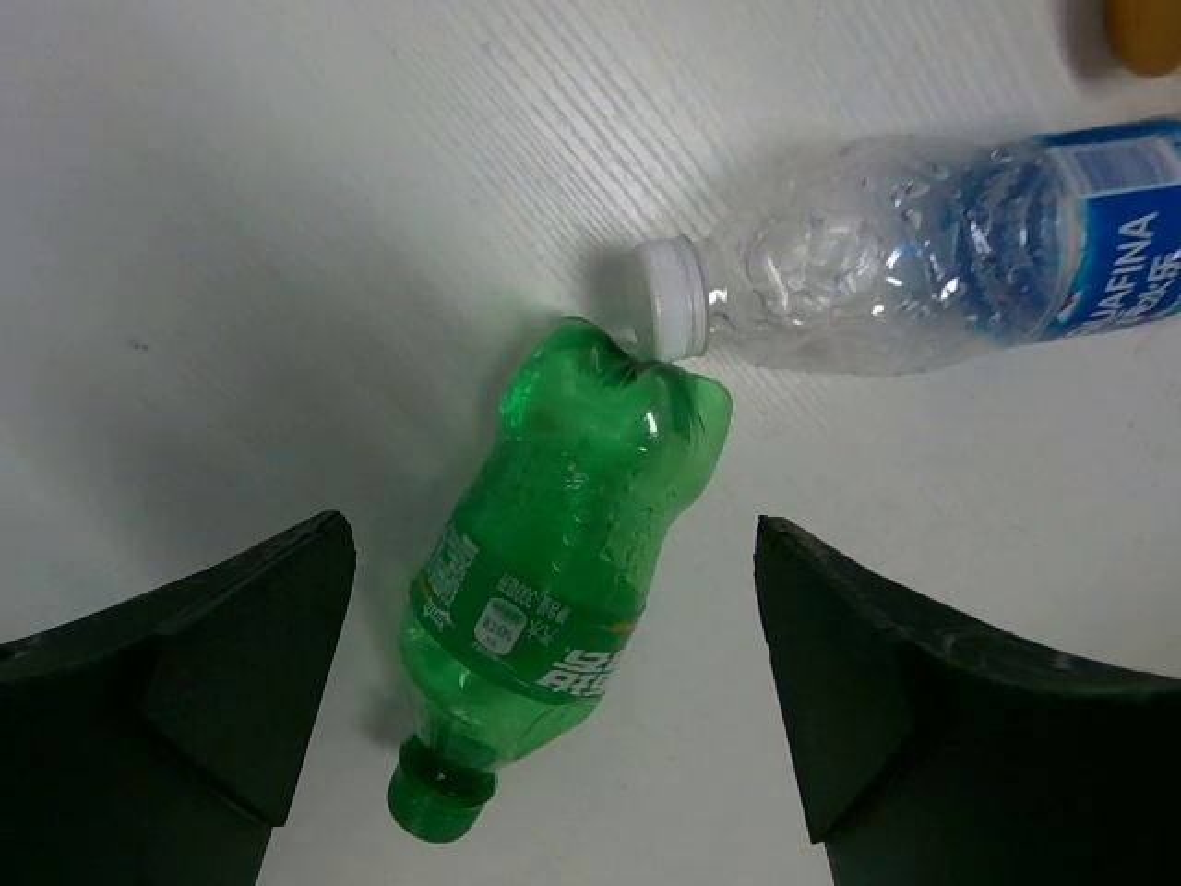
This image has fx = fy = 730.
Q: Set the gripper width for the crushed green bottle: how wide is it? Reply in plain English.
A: The crushed green bottle: about 57 millimeters.
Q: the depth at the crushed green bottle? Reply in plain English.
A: I'd say 181 millimeters.
